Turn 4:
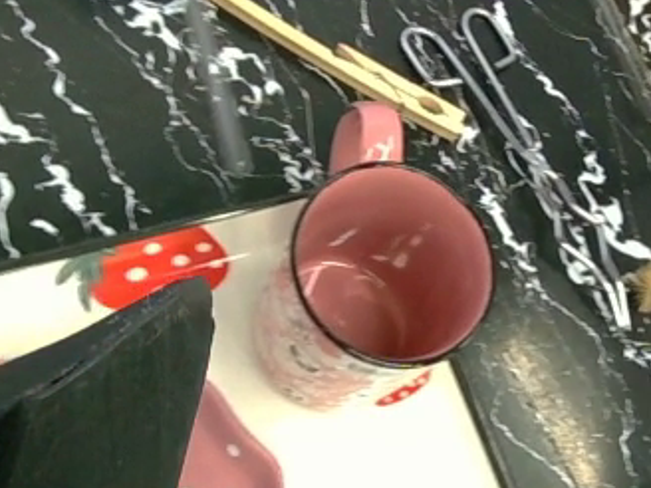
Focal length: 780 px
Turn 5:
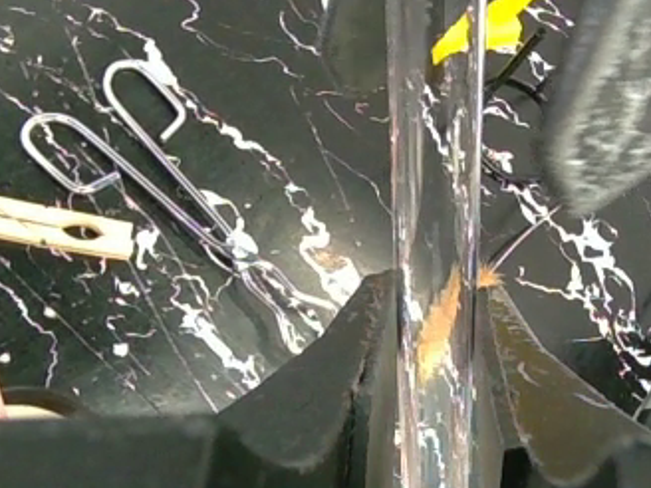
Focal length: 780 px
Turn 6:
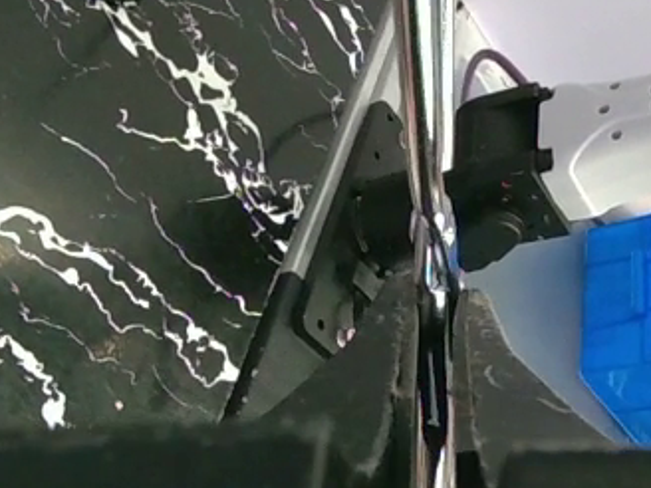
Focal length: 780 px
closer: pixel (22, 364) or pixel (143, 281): pixel (22, 364)
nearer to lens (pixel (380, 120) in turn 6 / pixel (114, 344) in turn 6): pixel (114, 344) in turn 6
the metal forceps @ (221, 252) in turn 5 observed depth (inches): 16.6
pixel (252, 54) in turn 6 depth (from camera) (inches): 18.7
